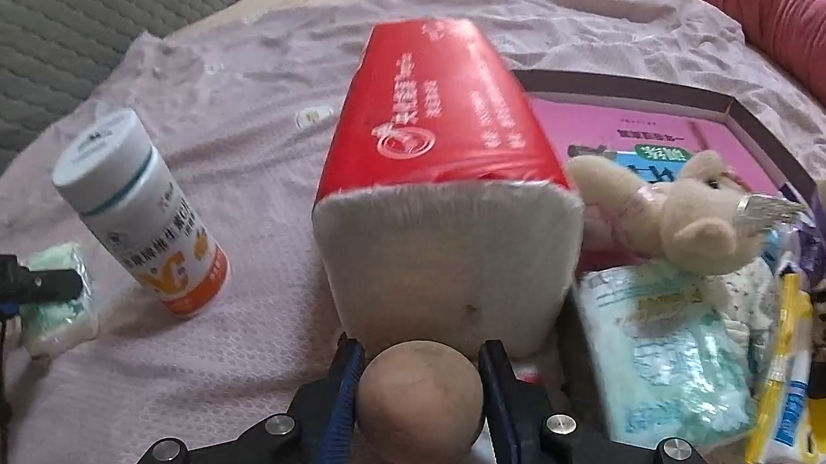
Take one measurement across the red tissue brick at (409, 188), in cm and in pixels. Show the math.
Actual span ≈ 6.7 cm
Edges: (318, 187), (573, 191)
Span in pixels = √((573 - 318)² + (191 - 187)²) = 255 px
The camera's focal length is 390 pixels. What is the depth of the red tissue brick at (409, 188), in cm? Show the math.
Distance = focal length · actual span / span in pixels = 390 · 6.7 / 255 = 10.2 cm
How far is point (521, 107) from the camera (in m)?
0.125
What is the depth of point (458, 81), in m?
0.139
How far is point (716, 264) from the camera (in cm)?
10.0
